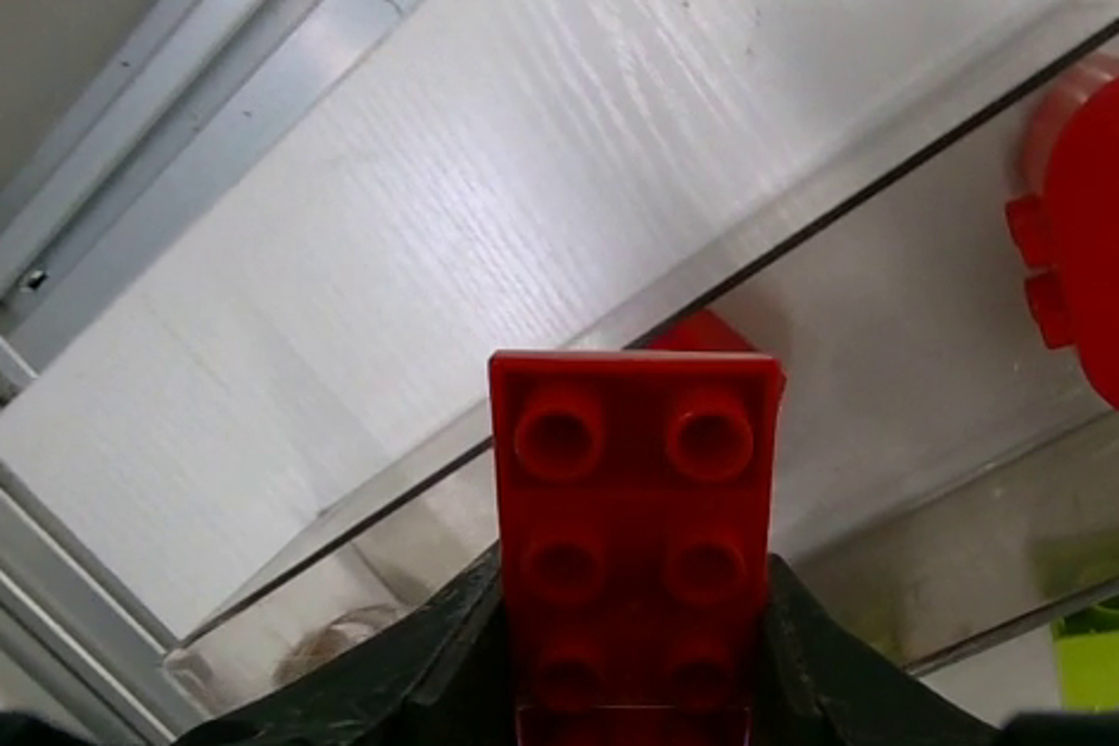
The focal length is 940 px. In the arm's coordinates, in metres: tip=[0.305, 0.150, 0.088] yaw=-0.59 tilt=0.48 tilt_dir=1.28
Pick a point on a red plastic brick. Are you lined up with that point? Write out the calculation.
Red plastic brick: at (1096, 226)
Spot straight below the gripper: (639, 566)
Offset right in the image ≈ 0.070 m
Offset up in the image ≈ 0.050 m
Image right, in the arm's axes = (cos(yaw), sin(yaw)) = (cos(-0.59), sin(-0.59)) = (0.831, -0.556)
Image up, in the arm's axes = (-sin(yaw), cos(yaw)) = (0.556, 0.831)
Move = offset right · image right + offset up · image up = 0.070 · (0.831, -0.556) + 0.050 · (0.556, 0.831) = (0.086, 0.003) m
New position = tip + move = (0.305, 0.150) + (0.086, 0.003) = (0.391, 0.153) m
Length of the move = √(0.086² + 0.003²) = 0.086 m
Lined up (within 0.02 m)? 0.086 ≥ 0.02, so no
